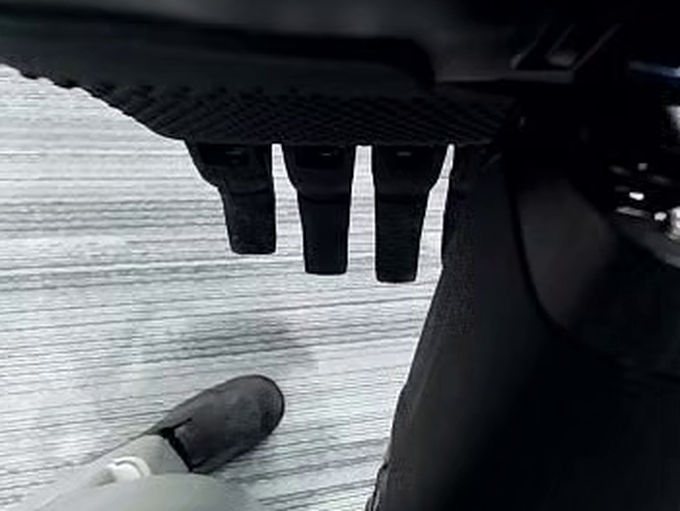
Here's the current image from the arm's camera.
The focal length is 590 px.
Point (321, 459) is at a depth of fifty-seven centimetres.
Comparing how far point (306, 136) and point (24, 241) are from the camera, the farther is point (24, 241).
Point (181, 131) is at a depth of nine centimetres.
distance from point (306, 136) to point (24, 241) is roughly fifty-three centimetres
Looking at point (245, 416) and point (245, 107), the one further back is point (245, 416).
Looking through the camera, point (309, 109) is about eight centimetres away.
